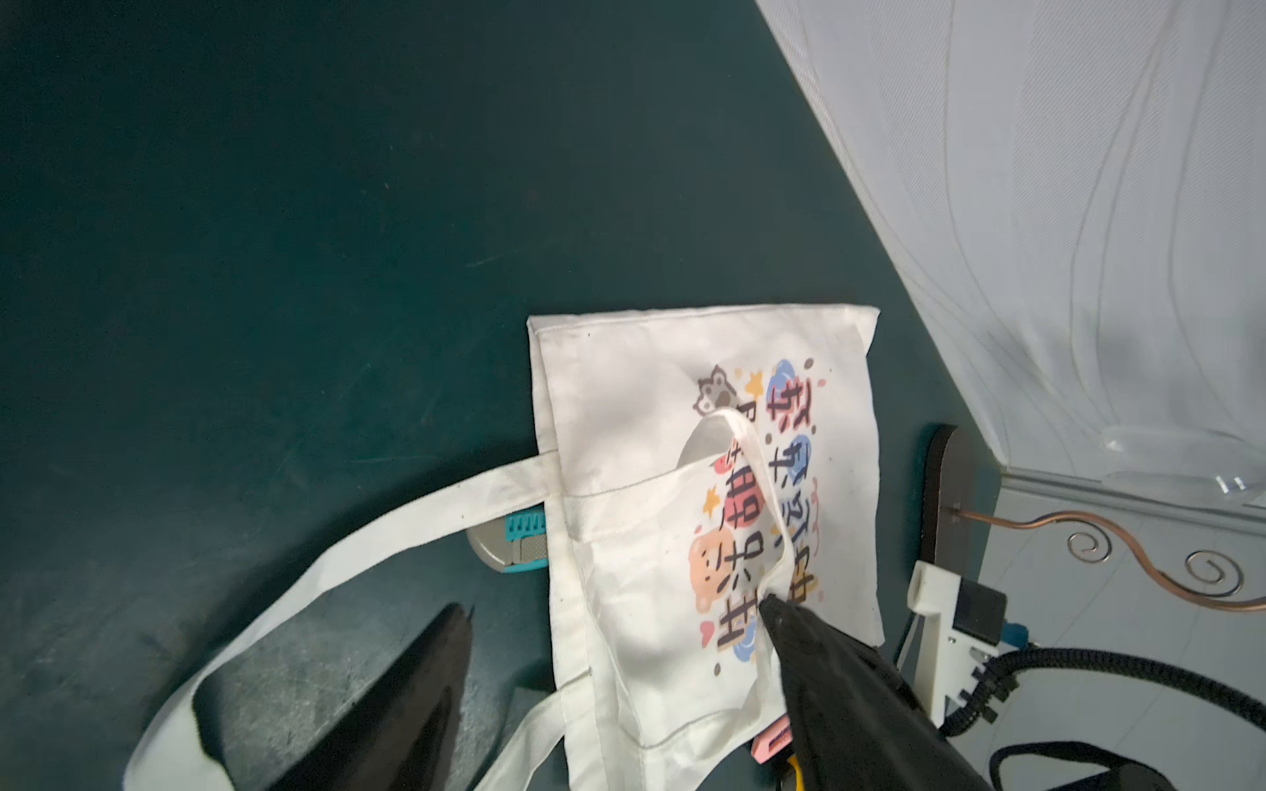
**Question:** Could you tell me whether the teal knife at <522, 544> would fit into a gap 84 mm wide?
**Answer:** Yes

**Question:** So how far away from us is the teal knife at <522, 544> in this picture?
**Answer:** 26.0 cm

